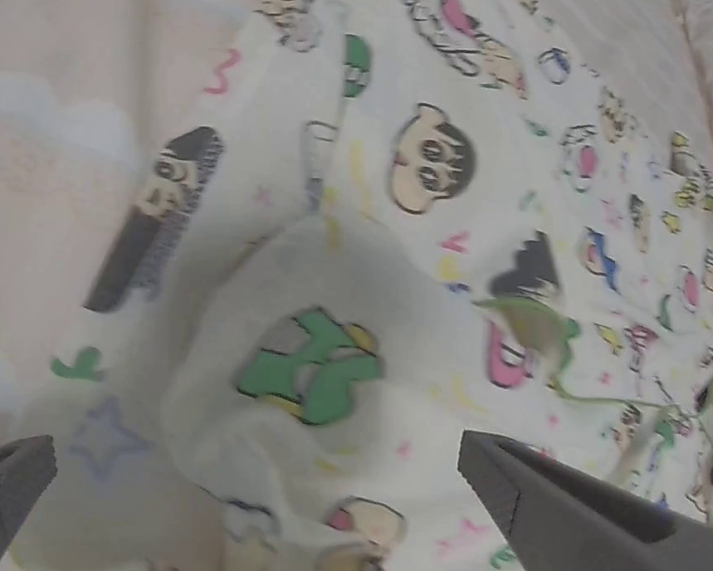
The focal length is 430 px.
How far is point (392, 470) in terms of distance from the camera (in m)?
0.15

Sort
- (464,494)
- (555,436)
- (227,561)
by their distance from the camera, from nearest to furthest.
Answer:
1. (227,561)
2. (464,494)
3. (555,436)

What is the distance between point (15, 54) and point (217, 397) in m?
0.12

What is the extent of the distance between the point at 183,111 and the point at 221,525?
0.421ft

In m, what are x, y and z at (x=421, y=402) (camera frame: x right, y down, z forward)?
(0.025, 0.043, 0.161)

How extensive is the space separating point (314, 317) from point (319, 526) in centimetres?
6.8

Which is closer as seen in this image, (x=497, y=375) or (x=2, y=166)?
(x=2, y=166)

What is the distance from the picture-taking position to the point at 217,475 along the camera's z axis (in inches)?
4.59

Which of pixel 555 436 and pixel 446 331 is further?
pixel 555 436

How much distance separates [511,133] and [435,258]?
0.317ft

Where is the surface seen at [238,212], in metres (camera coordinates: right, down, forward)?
(-0.037, -0.023, 0.130)

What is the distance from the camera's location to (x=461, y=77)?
0.603ft

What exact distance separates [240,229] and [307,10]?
9.9 cm

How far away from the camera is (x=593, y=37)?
1.088 ft

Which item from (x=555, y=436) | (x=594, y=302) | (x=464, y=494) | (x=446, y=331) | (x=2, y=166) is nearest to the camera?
(x=2, y=166)

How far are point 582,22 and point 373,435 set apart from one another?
38.3 centimetres

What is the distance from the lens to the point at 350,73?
0.16m

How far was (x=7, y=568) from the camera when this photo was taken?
0.266 feet

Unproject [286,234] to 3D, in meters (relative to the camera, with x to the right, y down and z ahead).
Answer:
(-0.022, -0.016, 0.135)

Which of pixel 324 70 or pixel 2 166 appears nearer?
pixel 2 166

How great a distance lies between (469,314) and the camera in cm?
14.6

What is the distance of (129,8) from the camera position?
0.11m

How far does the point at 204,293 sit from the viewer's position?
0.397ft
